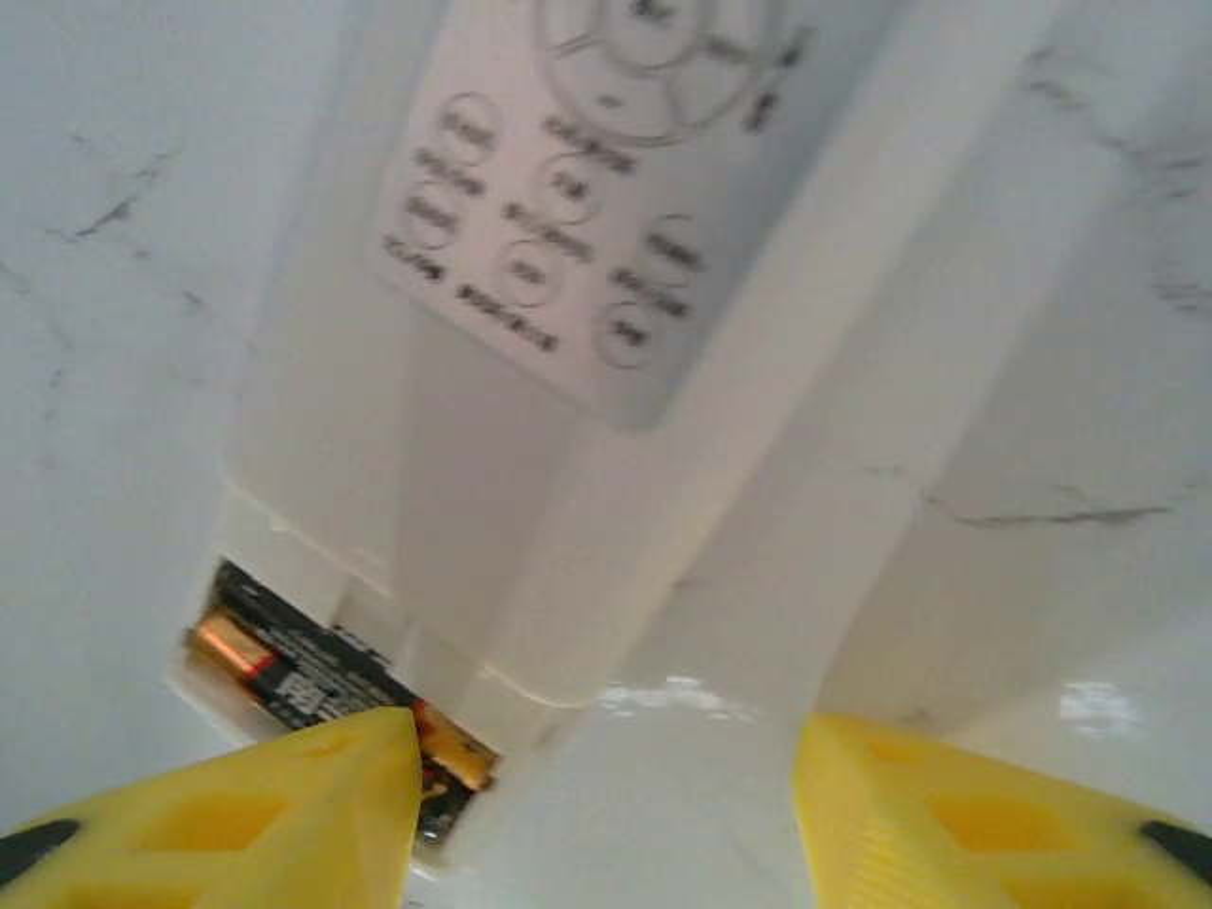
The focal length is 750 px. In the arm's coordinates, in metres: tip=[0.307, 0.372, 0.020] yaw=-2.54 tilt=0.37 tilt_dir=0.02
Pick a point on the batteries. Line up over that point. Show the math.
Batteries: pixel (285, 673)
Going straight down, the gripper lands at: (627, 717)
Error right in the image: about -0.041 m
Error up in the image: about 0.009 m
Image right, in the arm's axes = (cos(yaw), sin(yaw)) = (cos(-2.54), sin(-2.54)) = (-0.824, -0.566)
Image up, in the arm's axes = (-sin(yaw), cos(yaw)) = (0.566, -0.824)
Move = error right * image right + error up * image up = -0.041 * (-0.824, -0.566) + 0.009 * (0.566, -0.824) = (0.039, 0.016) m
Target = tip + move = (0.307, 0.372) + (0.039, 0.016) = (0.346, 0.388) m
Length of the move = sqrt(0.039^2 + 0.016^2) = 0.042 m
Lined up before the move (within 0.02 m)? 0.042 >= 0.02, so no
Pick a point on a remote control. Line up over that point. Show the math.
Remote control: pixel (625, 247)
Going straight down, the gripper lands at: (627, 717)
Error right in the image: about 0.005 m
Error up in the image: about 0.060 m
Image right, in the arm's axes = (cos(yaw), sin(yaw)) = (cos(-2.54), sin(-2.54)) = (-0.824, -0.566)
Image up, in the arm's axes = (-sin(yaw), cos(yaw)) = (0.566, -0.824)
Move = error right * image right + error up * image up = 0.005 * (-0.824, -0.566) + 0.060 * (0.566, -0.824) = (0.030, -0.052) m
Target = tip + move = (0.307, 0.372) + (0.030, -0.052) = (0.337, 0.320) m
Length of the move = sqrt(0.030^2 + (-0.052)^2) = 0.060 m
Lined up before the move (within 0.02 m)? 0.060 >= 0.02, so no
